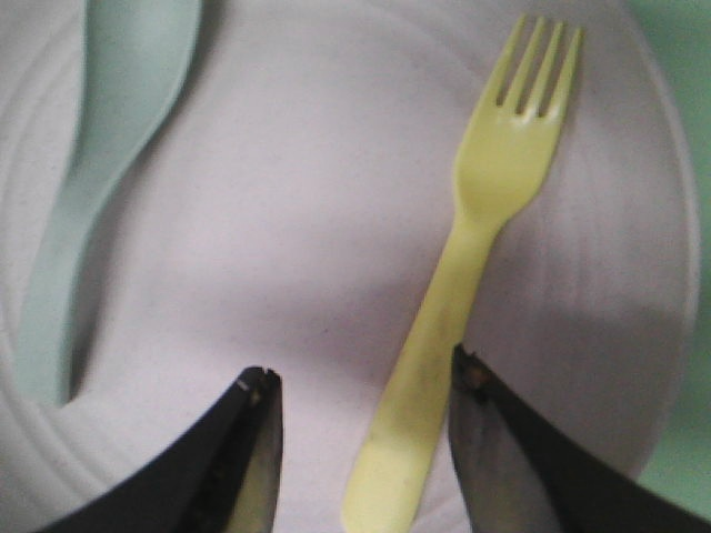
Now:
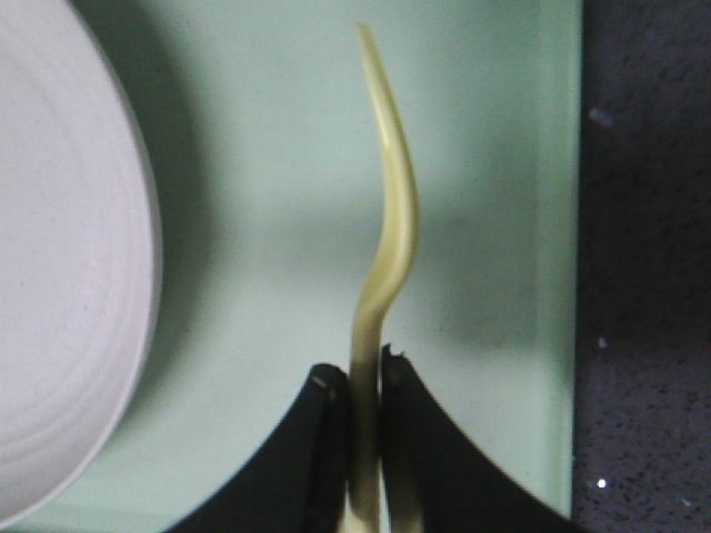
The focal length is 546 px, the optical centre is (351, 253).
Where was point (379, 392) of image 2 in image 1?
on the gripper
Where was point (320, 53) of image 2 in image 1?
out of view
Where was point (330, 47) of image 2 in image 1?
out of view
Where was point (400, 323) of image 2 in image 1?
out of view
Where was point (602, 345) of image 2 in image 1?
out of view
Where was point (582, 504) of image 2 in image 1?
out of view
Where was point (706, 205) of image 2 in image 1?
out of view
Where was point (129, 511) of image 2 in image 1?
out of view
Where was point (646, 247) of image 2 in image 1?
out of view
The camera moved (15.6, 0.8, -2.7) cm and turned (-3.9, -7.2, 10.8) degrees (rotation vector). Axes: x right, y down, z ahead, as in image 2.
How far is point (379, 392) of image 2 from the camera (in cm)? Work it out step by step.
In image 1: it moves with the camera, so can't triangulate
Depth by eye ≈ 11.5 cm
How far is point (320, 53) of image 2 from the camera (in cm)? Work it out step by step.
In image 1: out of view, so can't triangulate
Depth by eye ≈ 16.9 cm
